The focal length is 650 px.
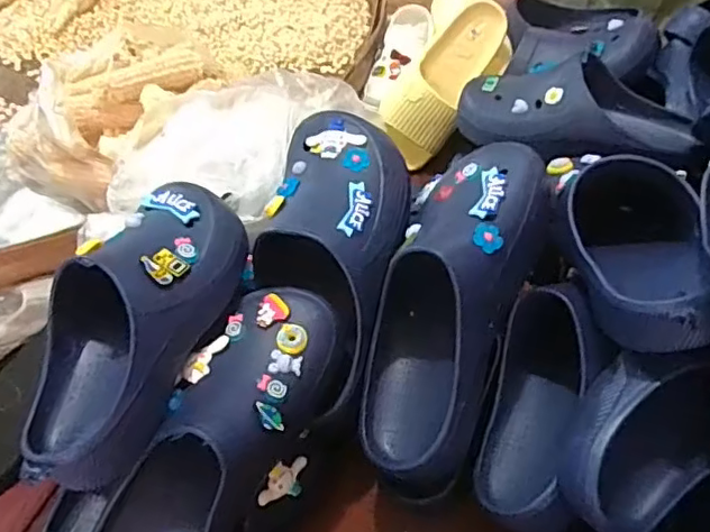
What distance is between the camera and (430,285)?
0.584 metres

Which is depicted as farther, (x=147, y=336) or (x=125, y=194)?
(x=125, y=194)

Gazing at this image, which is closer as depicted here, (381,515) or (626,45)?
(381,515)

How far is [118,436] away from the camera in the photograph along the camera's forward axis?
0.446m

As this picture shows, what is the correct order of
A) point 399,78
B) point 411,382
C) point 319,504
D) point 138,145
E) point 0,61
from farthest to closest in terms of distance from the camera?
1. point 0,61
2. point 399,78
3. point 138,145
4. point 319,504
5. point 411,382

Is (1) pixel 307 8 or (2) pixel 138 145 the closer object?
(2) pixel 138 145

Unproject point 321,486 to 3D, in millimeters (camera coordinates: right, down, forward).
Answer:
(-31, 206, 601)

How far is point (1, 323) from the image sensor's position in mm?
672

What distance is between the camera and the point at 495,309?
53.6 cm

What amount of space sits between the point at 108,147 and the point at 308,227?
0.300 meters

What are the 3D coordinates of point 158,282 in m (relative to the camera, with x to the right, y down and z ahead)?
(-0.145, 0.012, 0.477)

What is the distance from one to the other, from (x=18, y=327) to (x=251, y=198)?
11.17 inches

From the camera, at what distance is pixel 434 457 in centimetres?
49.1

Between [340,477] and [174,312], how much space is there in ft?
0.790

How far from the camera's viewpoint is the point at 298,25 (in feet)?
3.556

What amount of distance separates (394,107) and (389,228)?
13.71 inches

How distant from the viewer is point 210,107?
678 millimetres

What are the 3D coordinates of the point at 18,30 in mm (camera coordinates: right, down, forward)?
(-579, -405, 1110)

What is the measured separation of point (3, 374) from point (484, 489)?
499mm

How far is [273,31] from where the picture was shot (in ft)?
3.568

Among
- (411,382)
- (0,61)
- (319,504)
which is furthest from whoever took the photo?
(0,61)

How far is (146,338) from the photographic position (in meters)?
0.457

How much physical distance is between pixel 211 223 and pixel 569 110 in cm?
42.4
